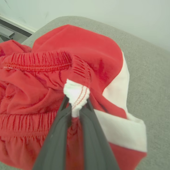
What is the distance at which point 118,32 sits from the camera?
0.960 ft

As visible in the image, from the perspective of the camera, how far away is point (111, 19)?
1.285 feet

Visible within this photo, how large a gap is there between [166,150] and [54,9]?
20.69 inches

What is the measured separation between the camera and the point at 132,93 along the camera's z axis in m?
0.186

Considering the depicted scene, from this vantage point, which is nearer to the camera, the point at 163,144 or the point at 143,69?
the point at 163,144

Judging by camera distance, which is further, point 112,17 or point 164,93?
point 112,17

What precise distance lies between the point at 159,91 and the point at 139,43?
13.5cm

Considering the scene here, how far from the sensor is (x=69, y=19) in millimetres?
296

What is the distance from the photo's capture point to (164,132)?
0.160m

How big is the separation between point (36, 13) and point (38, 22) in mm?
42

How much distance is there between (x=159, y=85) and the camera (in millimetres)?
208

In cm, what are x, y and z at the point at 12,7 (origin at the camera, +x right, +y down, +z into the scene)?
(-34.0, -36.7, 50.7)

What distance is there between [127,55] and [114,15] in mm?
214

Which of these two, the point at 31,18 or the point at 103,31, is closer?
the point at 103,31

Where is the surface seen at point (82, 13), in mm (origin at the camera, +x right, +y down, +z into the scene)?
(-9, -253, 412)

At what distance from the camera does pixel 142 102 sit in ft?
0.590

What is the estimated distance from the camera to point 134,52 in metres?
0.254

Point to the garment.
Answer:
(45, 78)
